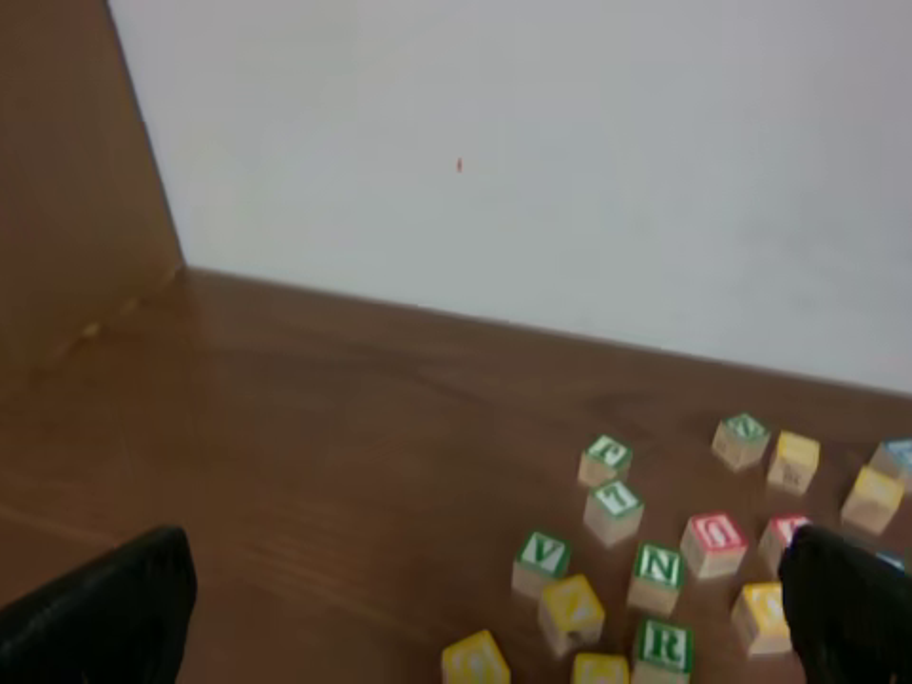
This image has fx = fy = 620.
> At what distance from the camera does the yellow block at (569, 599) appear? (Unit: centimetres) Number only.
37.9
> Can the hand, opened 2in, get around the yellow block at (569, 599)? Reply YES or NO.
YES
